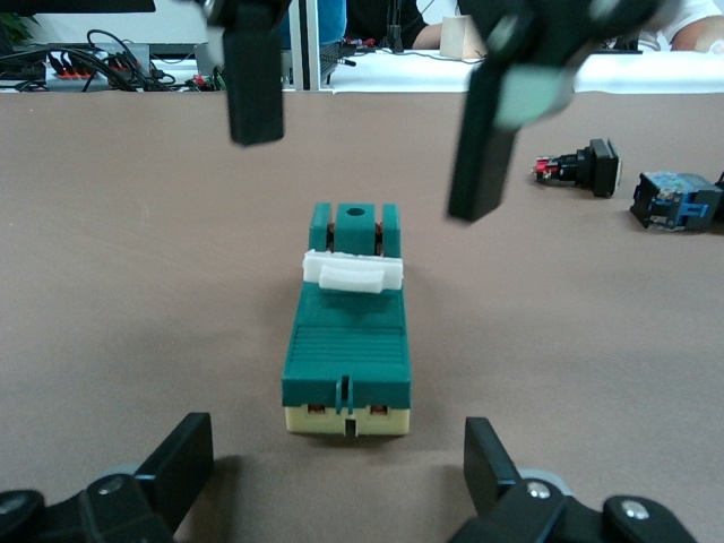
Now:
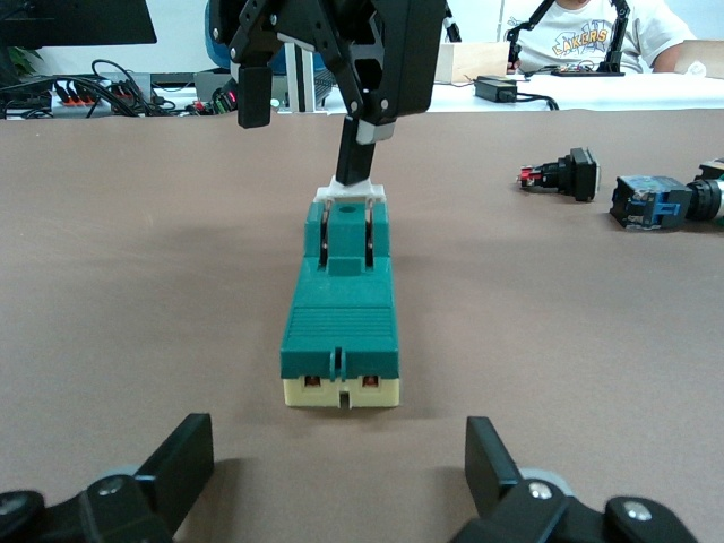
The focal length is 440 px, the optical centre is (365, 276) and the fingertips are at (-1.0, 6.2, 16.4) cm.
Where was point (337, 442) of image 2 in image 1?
[341, 474]
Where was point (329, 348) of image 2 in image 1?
[335, 377]
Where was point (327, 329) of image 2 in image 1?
[333, 353]
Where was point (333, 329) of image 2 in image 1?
[339, 353]
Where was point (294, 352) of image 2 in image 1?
[297, 380]
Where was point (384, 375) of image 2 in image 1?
[393, 405]
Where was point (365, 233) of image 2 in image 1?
[375, 239]
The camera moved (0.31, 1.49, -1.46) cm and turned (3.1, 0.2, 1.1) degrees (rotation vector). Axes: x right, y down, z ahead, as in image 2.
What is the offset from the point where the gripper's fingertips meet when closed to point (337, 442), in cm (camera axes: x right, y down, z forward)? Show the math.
Same point in image 1: (341, 474)
Lens distortion: small
Without the rotation = (341, 474) rotated by (-3.1, -0.2, -1.1) degrees = (343, 504)
Disparity in y = 504 − 442 = 62 px
Pixels from centre = 504 − 276 = 228 px
Depth = (focal length × move down − pixels from centre × move ahead) / disparity = (440 × 1.49 − 228 × (-1.46)) / 62 = (655.6 − (-332.88)) / 62 = 988.48 / 62 = 15.9 cm
Right of the camera = (x − centre x) × depth / focal length = (337 − 365) × 15.9 / 440 = -1.0 cm
Down from the camera = (y − centre y) × depth / focal length = (442 − 276) × 15.9 / 440 = 6.0 cm
Offset = (right, down, depth) − fingertips = (-1.0, 6.0, 15.9) − (-1.0, 6.2, 16.4) = (0.0, -0.2, -0.5) cm
Is that point where the fingertips would close? yes
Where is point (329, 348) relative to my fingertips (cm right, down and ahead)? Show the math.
Same point in image 1: (335, 377)
Lens distortion: small
Without the rotation = (335, 377) rotated by (-3.1, -0.2, -1.1) degrees = (335, 403)
Disparity in y = 403 − 348 = 55 px
Pixels from centre = 403 − 276 = 127 px
Depth = (focal length × move down − pixels from centre × move ahead) / disparity = (440 × 1.49 − 127 × (-1.46)) / 55 = (655.6 − (-185.42)) / 55 = 841.02 / 55 = 15.3 cm
Right of the camera = (x − centre x) × depth / focal length = (329 − 365) × 15.3 / 440 = -1.3 cm
Down from the camera = (y − centre y) × depth / focal length = (348 − 276) × 15.3 / 440 = 2.5 cm
Offset = (right, down, depth) − fingertips = (-1.3, 2.5, 15.3) − (-1.0, 6.2, 16.4) = (-0.3, -3.7, -1.1) cm
Is that point where the fingertips would close? no
